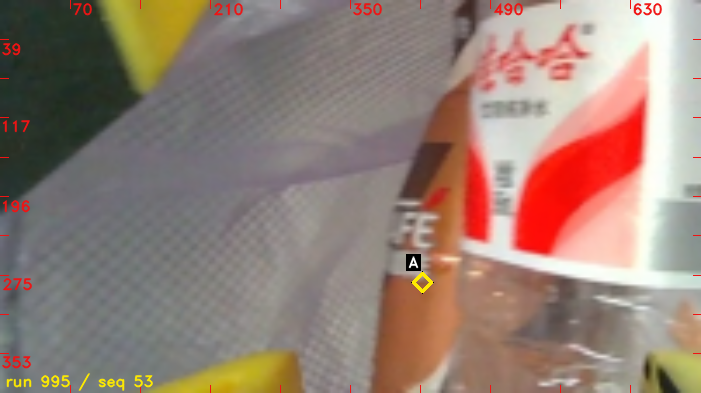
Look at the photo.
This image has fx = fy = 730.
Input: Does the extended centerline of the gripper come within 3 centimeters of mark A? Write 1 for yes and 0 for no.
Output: 0
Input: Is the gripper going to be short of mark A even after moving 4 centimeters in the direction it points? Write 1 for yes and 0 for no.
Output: 1
